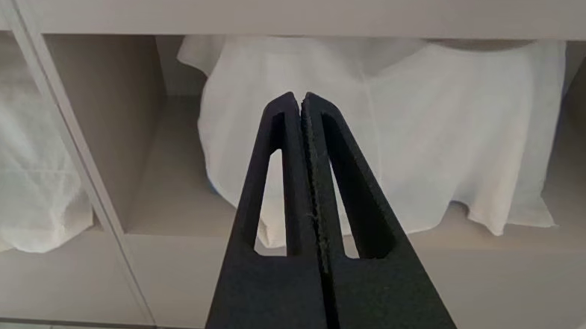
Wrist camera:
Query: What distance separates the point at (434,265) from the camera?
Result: Its depth is about 819 mm.
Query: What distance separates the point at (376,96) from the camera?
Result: Its depth is about 665 mm.
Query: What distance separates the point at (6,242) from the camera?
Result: Its depth is about 775 mm.
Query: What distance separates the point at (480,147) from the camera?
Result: Its depth is about 715 mm.
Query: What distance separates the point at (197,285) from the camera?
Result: Its depth is about 897 mm.
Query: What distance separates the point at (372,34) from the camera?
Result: Its depth is about 478 mm.
